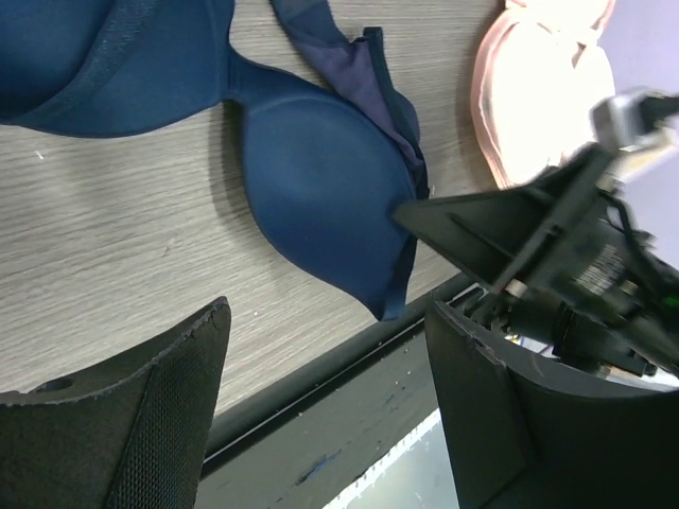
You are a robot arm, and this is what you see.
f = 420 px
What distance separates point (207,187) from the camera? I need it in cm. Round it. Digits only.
23
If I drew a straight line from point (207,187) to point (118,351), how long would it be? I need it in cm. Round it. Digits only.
10
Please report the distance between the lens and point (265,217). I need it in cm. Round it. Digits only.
23
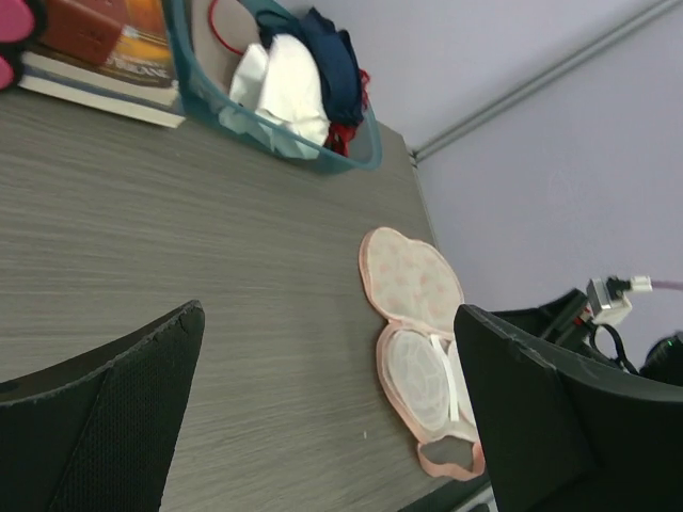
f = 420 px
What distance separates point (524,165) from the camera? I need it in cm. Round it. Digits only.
88
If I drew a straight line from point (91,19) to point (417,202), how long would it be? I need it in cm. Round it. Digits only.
67
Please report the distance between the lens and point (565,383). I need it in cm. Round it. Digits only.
8
